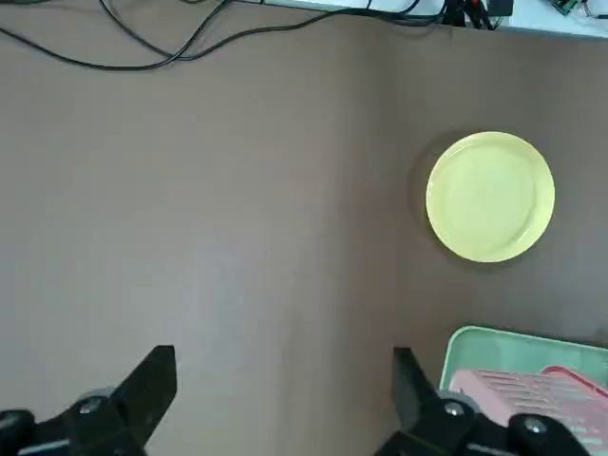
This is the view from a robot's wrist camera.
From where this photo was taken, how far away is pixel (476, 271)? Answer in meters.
The camera is 0.547 meters from pixel (476, 271).
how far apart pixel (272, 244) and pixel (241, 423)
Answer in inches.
Roughly 10.8 inches in a straight line.
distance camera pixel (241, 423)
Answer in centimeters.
55.1 centimeters or so.
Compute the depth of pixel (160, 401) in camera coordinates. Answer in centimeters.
Pixel (160, 401) sits about 12.6 centimeters away.
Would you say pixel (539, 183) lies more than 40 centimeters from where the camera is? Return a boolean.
True
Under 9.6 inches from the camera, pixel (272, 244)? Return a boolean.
False
